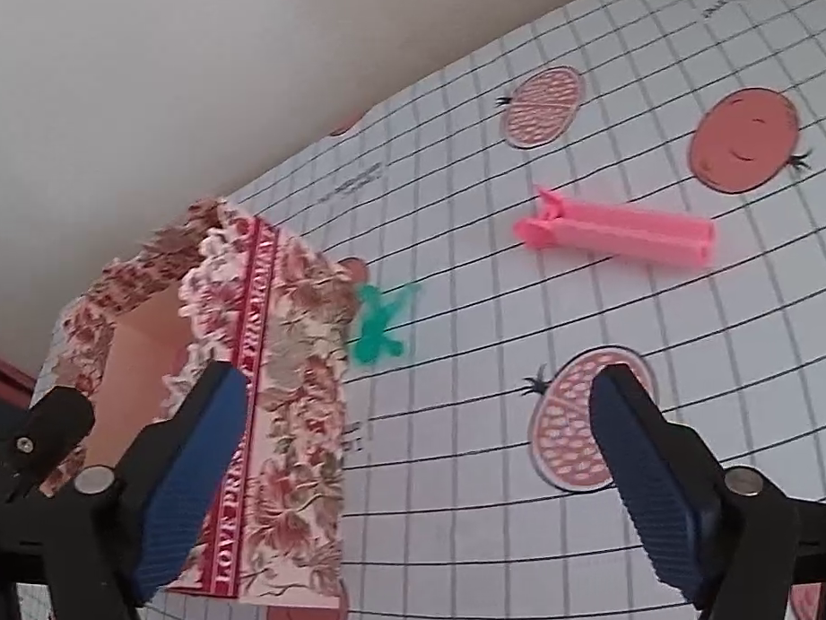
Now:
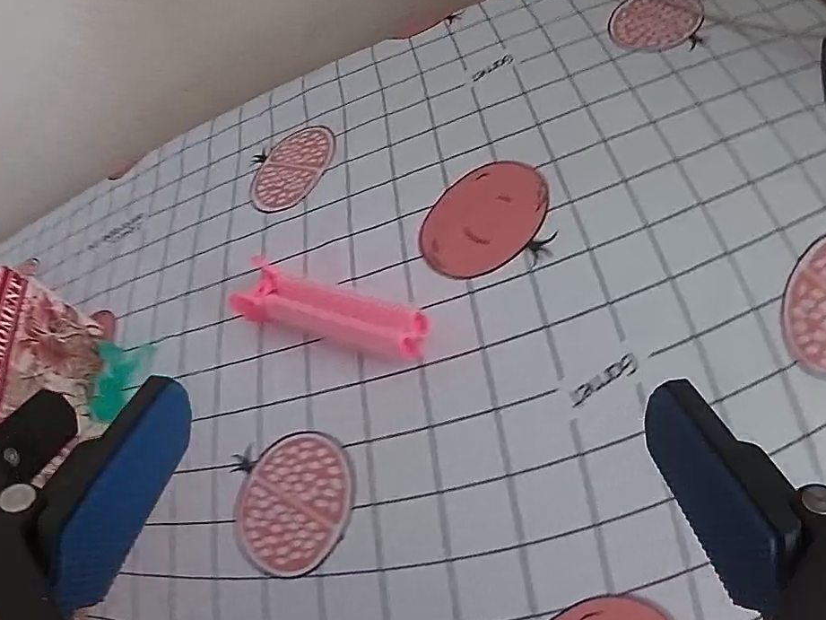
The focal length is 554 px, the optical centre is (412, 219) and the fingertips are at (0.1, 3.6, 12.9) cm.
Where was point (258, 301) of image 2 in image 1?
[547, 226]
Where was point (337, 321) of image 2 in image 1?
[633, 236]
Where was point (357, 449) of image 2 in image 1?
[657, 357]
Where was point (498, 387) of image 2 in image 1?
[782, 287]
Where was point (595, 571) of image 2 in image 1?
out of view
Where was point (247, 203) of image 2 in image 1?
[500, 142]
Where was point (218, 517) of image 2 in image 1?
[509, 441]
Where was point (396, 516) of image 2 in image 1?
[700, 416]
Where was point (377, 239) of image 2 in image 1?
[646, 163]
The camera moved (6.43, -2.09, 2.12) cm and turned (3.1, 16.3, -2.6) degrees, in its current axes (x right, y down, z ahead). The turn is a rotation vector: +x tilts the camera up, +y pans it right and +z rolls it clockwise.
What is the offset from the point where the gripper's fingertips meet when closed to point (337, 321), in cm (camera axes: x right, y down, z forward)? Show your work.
Match in image 1: (633, 236)
Lens distortion: too large to triangulate
Estimated depth: about 24.6 cm
Right of the camera = (x - centre x) * depth / focal length = (337 - 412) * 24.6 / 554 = -3.3 cm
Down from the camera = (y - centre y) * depth / focal length = (321 - 219) * 24.6 / 554 = 4.5 cm
Offset = (right, down, depth) - fingertips = (-3.3, 4.5, 24.6) - (0.1, 3.6, 12.9) = (-3.4, 0.9, 11.7) cm
Between the fingers? no
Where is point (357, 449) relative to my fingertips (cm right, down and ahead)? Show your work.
Match in image 1: (657, 357)
Lens distortion: too large to triangulate
Estimated depth: about 22.8 cm
Right of the camera: about -2.4 cm
Down from the camera: about 10.1 cm
Offset = (right, down, depth) - fingertips = (-2.4, 10.1, 22.8) - (0.1, 3.6, 12.9) = (-2.5, 6.5, 9.9) cm
Between the fingers? no
